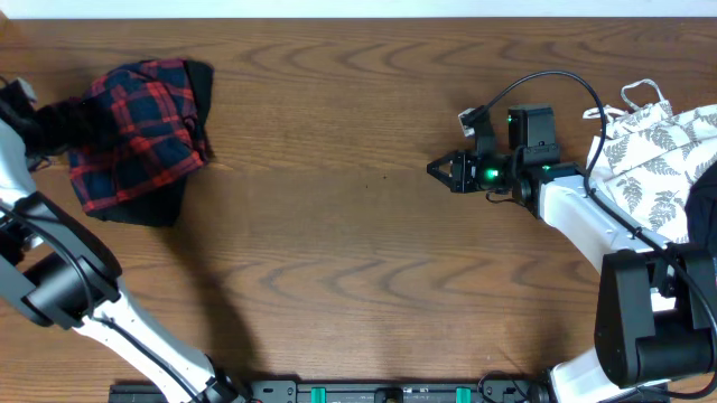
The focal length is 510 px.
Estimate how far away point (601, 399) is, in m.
0.592
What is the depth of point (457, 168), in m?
0.809
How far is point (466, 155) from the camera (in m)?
0.770
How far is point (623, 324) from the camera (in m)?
0.453
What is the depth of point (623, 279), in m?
0.453
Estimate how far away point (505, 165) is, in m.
0.761
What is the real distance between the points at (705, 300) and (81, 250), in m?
0.596
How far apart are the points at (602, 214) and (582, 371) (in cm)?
19.5
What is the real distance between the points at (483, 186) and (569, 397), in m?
0.316
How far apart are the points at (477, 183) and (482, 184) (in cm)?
0.7
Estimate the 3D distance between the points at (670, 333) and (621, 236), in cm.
9.6
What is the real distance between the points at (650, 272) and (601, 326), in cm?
6.9
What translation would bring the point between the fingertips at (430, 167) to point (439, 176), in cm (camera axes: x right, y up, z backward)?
1.2, -1.6, 2.3
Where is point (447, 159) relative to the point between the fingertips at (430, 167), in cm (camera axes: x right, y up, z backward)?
2.1, 1.0, 4.2
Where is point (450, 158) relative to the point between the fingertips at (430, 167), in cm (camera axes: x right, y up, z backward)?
2.5, 1.1, 5.0
